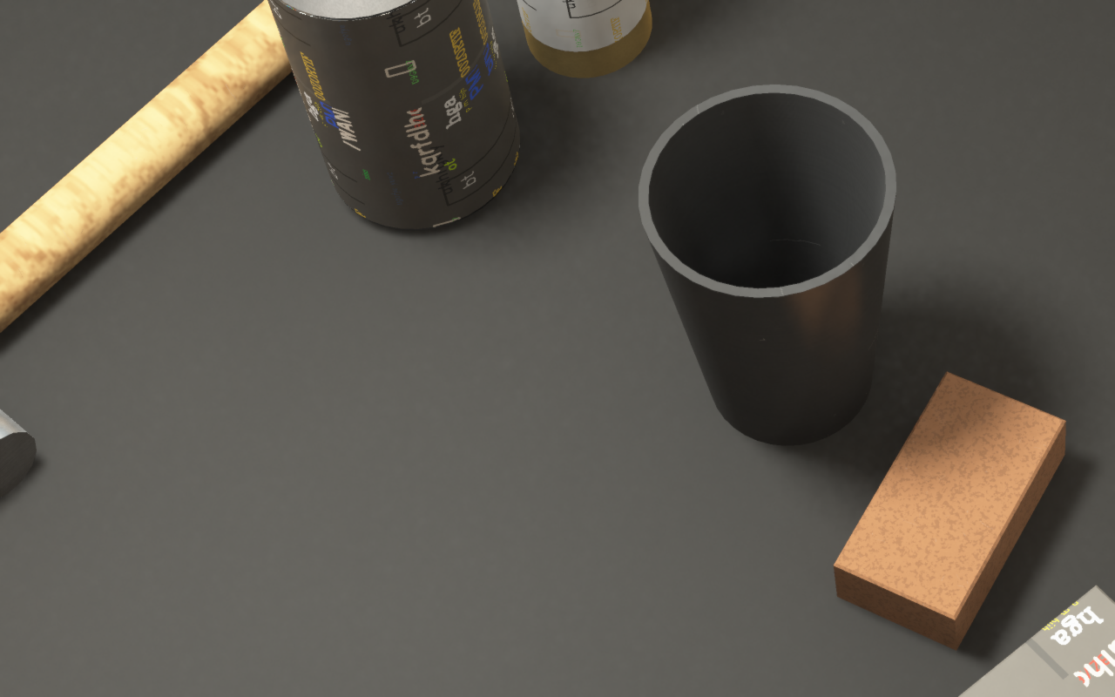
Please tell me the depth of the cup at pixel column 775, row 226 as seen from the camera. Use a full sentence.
Relative to the camera, the cup at pixel column 775, row 226 sits at a depth of 88.0cm.

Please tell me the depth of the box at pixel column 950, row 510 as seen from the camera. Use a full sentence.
Relative to the camera, the box at pixel column 950, row 510 sits at a depth of 84.5cm.

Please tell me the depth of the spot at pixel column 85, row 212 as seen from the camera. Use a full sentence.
Relative to the camera, the spot at pixel column 85, row 212 sits at a depth of 94.7cm.

